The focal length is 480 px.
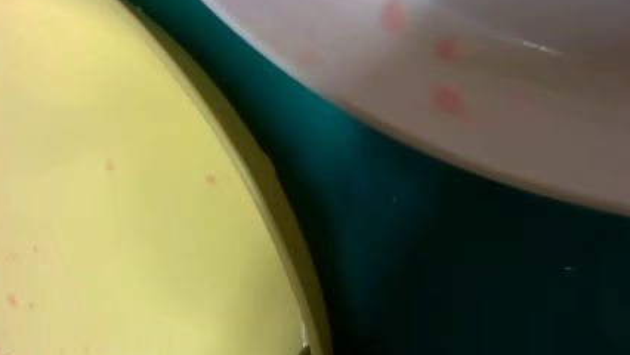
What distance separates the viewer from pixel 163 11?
10.2cm

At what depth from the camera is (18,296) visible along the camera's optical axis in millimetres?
146

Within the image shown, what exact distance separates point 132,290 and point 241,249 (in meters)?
0.039

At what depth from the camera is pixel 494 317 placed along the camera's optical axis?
8.4 cm

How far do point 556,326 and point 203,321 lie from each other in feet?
0.257

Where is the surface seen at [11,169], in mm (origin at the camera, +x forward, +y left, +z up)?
(137, 85, 2)

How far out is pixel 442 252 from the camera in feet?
0.281

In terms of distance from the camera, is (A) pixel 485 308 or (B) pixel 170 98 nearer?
(A) pixel 485 308

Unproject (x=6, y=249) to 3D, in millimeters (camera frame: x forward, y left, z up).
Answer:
(144, 92, -21)

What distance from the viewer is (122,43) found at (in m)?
0.110

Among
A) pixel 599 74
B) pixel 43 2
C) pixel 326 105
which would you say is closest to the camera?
pixel 599 74

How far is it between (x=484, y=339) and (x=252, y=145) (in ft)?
0.191

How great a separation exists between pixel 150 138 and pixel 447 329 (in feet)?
0.253

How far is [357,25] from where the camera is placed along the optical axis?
75 millimetres

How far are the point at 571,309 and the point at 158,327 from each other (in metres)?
0.096

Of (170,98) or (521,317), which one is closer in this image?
(521,317)

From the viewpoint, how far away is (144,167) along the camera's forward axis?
0.378 ft

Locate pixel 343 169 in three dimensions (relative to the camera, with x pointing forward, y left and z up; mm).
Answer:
(91, -6, 1)

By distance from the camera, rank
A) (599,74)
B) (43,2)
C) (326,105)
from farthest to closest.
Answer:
(43,2) > (326,105) > (599,74)

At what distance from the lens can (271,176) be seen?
0.099 metres

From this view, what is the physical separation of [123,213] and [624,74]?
10.9 cm

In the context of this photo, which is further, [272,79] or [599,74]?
[272,79]

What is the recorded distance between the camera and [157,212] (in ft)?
0.381
